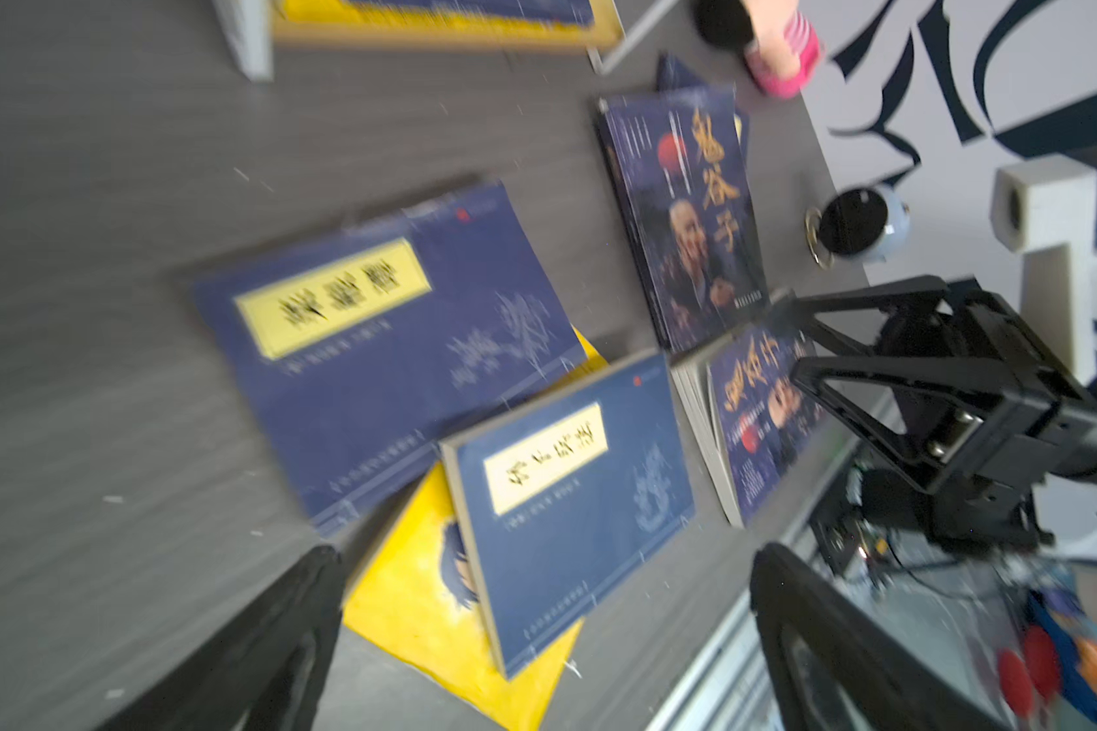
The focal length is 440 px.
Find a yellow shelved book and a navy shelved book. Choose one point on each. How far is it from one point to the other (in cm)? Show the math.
Yellow shelved book: at (317, 17), depth: about 23.3 cm
Navy shelved book: at (395, 327), depth: about 25.3 cm
Gap across the image: about 15.8 cm
Depth gap = 25.3 - 23.3 = 2.0 cm
Distance = sqrt(gap across the image^2 + depth gap^2) = sqrt(15.8^2 + 2.0^2) = 15.9 cm
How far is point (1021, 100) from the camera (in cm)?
52.8
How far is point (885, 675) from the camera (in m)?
0.061
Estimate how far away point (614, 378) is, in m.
0.310
